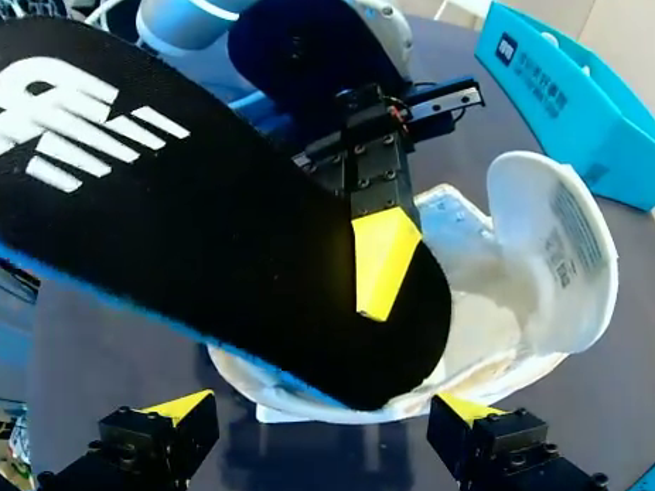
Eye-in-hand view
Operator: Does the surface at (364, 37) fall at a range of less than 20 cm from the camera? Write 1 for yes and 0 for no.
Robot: 1
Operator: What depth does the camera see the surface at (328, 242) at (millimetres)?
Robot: 94 mm
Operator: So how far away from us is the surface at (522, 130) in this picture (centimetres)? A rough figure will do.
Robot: 35 cm
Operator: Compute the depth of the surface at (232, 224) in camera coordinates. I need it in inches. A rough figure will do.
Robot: 3 in
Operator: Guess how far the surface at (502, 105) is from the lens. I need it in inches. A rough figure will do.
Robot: 15 in
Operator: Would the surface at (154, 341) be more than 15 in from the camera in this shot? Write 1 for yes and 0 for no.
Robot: 0
